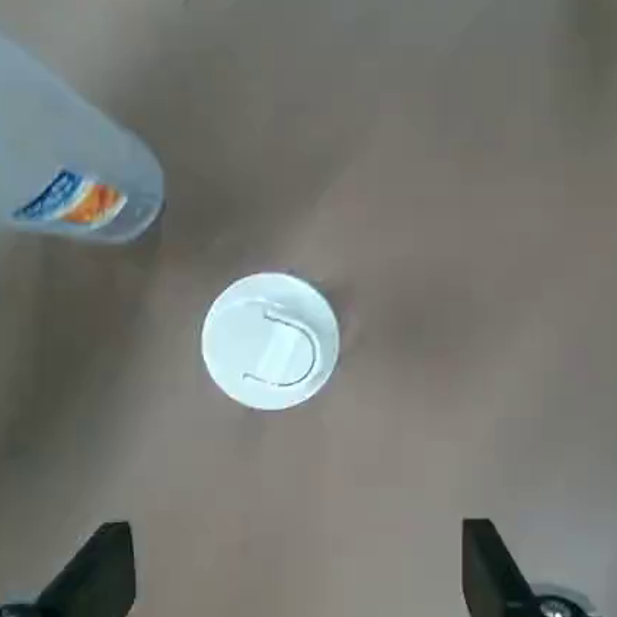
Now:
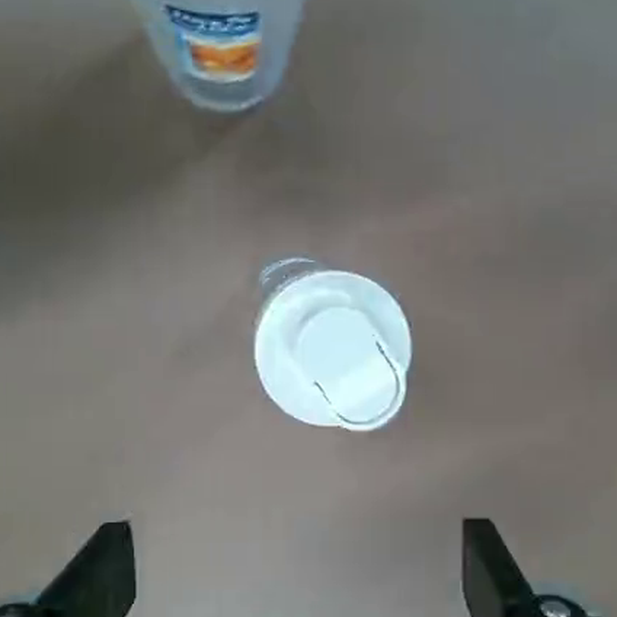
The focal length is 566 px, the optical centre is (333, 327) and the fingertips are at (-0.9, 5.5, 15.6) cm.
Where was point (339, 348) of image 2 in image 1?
[244, 337]
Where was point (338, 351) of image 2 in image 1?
[245, 340]
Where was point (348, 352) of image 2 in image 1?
[253, 337]
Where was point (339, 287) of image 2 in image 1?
[237, 296]
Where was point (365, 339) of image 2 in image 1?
[261, 319]
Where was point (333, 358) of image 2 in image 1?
[245, 347]
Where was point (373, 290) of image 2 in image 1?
[260, 280]
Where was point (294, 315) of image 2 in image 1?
[208, 333]
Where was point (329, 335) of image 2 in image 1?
[230, 332]
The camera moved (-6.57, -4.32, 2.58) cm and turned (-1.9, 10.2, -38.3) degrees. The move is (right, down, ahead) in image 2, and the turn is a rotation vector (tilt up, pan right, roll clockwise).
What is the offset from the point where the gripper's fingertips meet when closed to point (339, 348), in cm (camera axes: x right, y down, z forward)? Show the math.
In image 1: (244, 337)
Lens distortion: small
Without the rotation = (244, 337) rotated by (1.9, -10.2, 38.3) degrees = (164, 226)
Parallax in x = 164 - 339 = -175 px
Pixels from centre = 164 - 333 = -169 px
Depth = (focal length * move right - pixels from centre * move ahead) / parallax = (566 * (-6.57) - (-169) * 2.58) / (-175) = (-3718.62 - (-436.02)) / (-175) = -3282.6 / (-175) = 18.8 cm
Right of the camera = (x - centre x) * depth / focal length = (339 - 333) * 18.8 / 566 = 0.2 cm
Down from the camera = (y - centre y) * depth / focal length = (348 - 327) * 18.8 / 566 = 0.7 cm
From the fingertips = (right, down, depth) - fingertips = (0.2, 0.7, 18.8) - (-0.9, 5.5, 15.6) = (1.1, -4.8, 3.2) cm
Is that point where the fingertips would close? no
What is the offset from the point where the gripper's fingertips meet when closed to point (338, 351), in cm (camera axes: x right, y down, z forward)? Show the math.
In image 1: (245, 340)
Lens distortion: small
Without the rotation = (245, 340) rotated by (1.9, -10.2, 38.3) degrees = (163, 229)
Parallax in x = 163 - 338 = -175 px
Pixels from centre = 163 - 333 = -170 px
Depth = (focal length * move right - pixels from centre * move ahead) / parallax = (566 * (-6.57) - (-170) * 2.58) / (-175) = (-3718.62 - (-438.6)) / (-175) = -3280.02 / (-175) = 18.7 cm
Right of the camera = (x - centre x) * depth / focal length = (338 - 333) * 18.7 / 566 = 0.2 cm
Down from the camera = (y - centre y) * depth / focal length = (351 - 327) * 18.7 / 566 = 0.8 cm
From the fingertips = (right, down, depth) - fingertips = (0.2, 0.8, 18.7) - (-0.9, 5.5, 15.6) = (1.1, -4.7, 3.1) cm
Is that point where the fingertips would close? no
